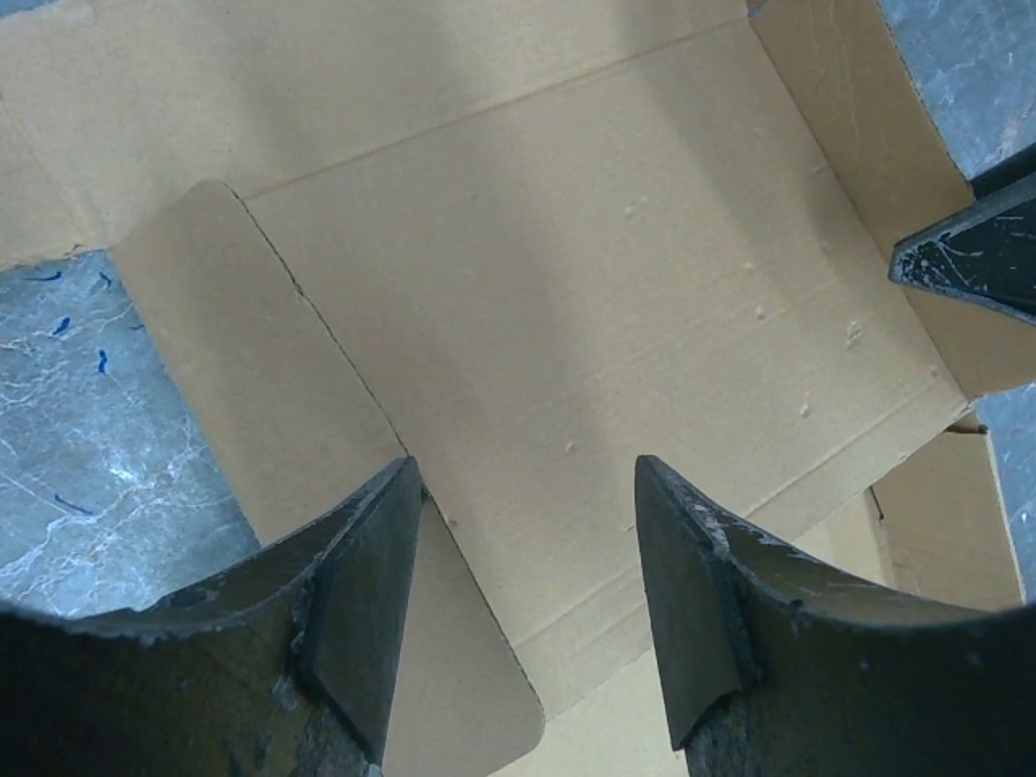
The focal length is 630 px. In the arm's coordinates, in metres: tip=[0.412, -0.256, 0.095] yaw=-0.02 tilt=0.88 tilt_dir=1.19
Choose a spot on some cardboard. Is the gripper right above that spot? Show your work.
Cardboard: at (297, 429)
Spot straight below the gripper: (457, 441)
Gap right in the picture ≈ -0.046 m
Gap up in the picture ≈ 0.007 m
Picture right, in the arm's axes = (cos(yaw), sin(yaw)) = (cos(-0.02), sin(-0.02)) = (1.000, -0.020)
Picture up, in the arm's axes = (-sin(yaw), cos(yaw)) = (0.020, 1.000)
Move = gap right · picture right + gap up · picture up = -0.046 · (1.000, -0.020) + 0.007 · (0.020, 1.000) = (-0.046, 0.008) m
Target = tip + move = (0.412, -0.256) + (-0.046, 0.008) = (0.366, -0.248) m
Length of the move = √((-0.046)² + 0.008²) = 0.047 m
Lined up (within 0.02 m)? 0.047 ≥ 0.02, so no
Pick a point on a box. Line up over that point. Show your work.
Box: at (523, 243)
Spot straight below the gripper: (457, 441)
Gap right in the picture ≈ 0.027 m
Gap up in the picture ≈ 0.063 m
Picture right, in the arm's axes = (cos(yaw), sin(yaw)) = (cos(-0.02), sin(-0.02)) = (1.000, -0.020)
Picture up, in the arm's axes = (-sin(yaw), cos(yaw)) = (0.020, 1.000)
Move = gap right · picture right + gap up · picture up = 0.027 · (1.000, -0.020) + 0.063 · (0.020, 1.000) = (0.028, 0.062) m
Target = tip + move = (0.412, -0.256) + (0.028, 0.062) = (0.440, -0.194) m
Length of the move = √(0.028² + 0.062²) = 0.068 m
Already lined up (within 0.02 m)? 0.068 ≥ 0.02, so no
